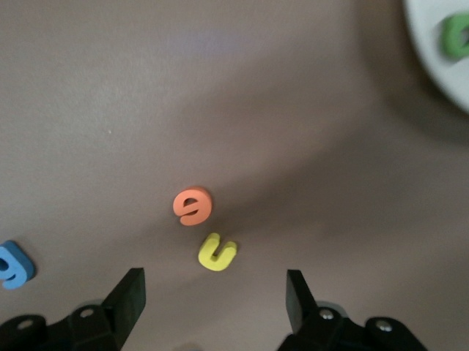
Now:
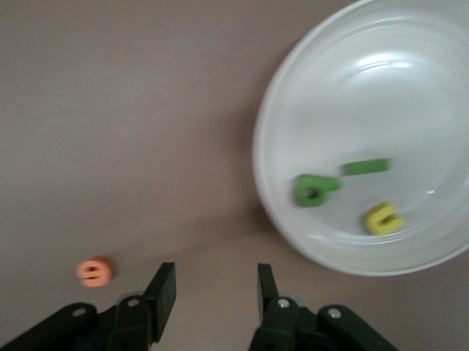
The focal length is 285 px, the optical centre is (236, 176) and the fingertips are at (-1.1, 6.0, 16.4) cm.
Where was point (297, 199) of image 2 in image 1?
[445, 52]
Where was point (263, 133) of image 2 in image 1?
out of view
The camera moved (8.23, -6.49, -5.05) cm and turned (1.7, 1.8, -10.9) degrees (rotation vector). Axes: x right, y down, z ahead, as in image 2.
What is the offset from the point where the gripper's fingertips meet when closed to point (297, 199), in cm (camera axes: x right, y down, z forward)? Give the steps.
Match in image 1: (445, 52)
Lens distortion: small
Without the rotation = (445, 52) rotated by (-1.7, -1.8, 10.9) degrees = (448, 104)
Parallax in x = 448 - 297 = 151 px
Pixels from centre = 448 - 236 = 212 px
Depth = (focal length * move right - pixels from centre * move ahead) / parallax = (285 * 8.23 - 212 * (-5.05)) / 151 = (2345.55 - (-1070.6)) / 151 = 3416.15 / 151 = 22.6 cm
Right of the camera = (x - centre x) * depth / focal length = (297 - 236) * 22.6 / 285 = 4.8 cm
Down from the camera = (y - centre y) * depth / focal length = (199 - 176) * 22.6 / 285 = 1.8 cm
From the fingertips = (right, down, depth) - fingertips = (4.8, 1.8, 22.6) - (-1.1, 6.0, 16.4) = (5.9, -4.2, 6.2) cm
Is that point where the fingertips would close? no
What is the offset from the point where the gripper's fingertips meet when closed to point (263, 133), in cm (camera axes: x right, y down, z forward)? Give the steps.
Match in image 1: out of view, so can't triangulate
Estimated depth ~ 19.0 cm
Right of the camera = (x - centre x) * depth / focal length = (263 - 236) * 19.0 / 285 = 1.8 cm
Down from the camera = (y - centre y) * depth / focal length = (133 - 176) * 19.0 / 285 = -2.9 cm
From the fingertips = (right, down, depth) - fingertips = (1.8, -2.9, 19.0) - (-1.1, 6.0, 16.4) = (2.9, -8.9, 2.6) cm
Is that point where the fingertips would close? no
